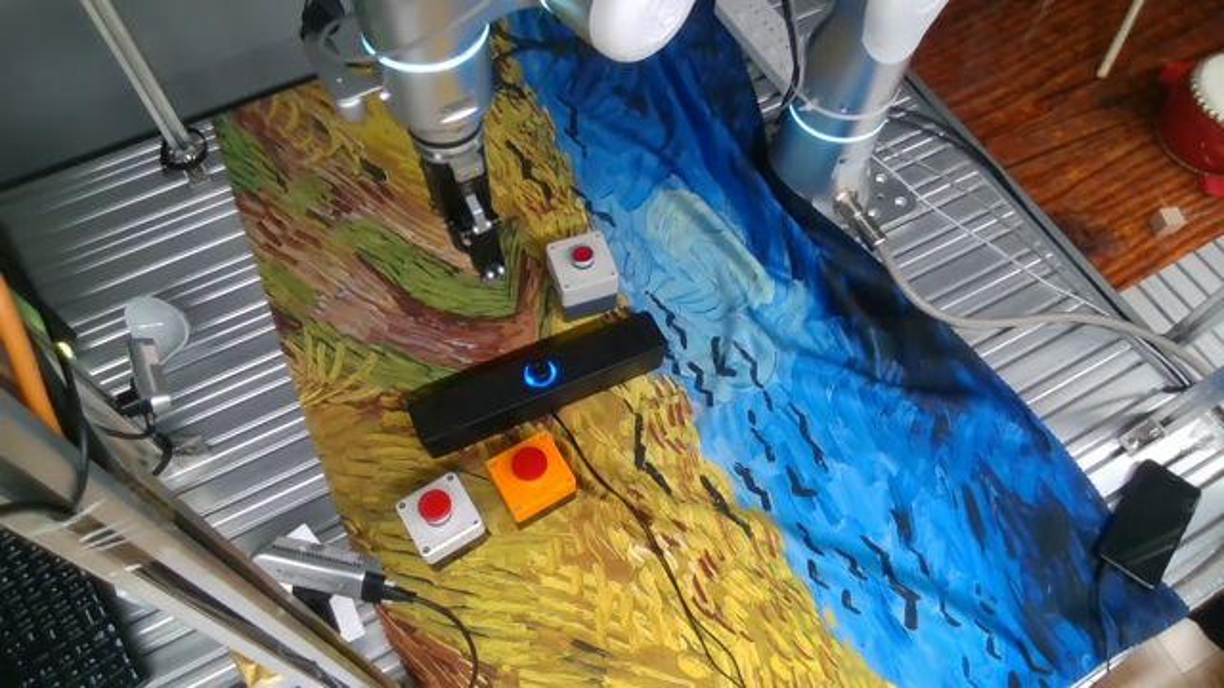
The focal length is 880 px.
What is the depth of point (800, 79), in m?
1.052
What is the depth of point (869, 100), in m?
1.021
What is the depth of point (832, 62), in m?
0.989
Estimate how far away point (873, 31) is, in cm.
91.9
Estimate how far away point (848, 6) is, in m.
0.922
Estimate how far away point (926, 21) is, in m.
0.938
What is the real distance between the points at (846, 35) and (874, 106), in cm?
11.3
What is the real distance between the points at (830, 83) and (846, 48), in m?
0.052
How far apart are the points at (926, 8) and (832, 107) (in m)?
0.158
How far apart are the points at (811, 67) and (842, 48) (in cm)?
5.7
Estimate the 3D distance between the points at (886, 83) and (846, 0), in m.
0.125
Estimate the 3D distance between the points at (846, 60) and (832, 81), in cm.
3.5
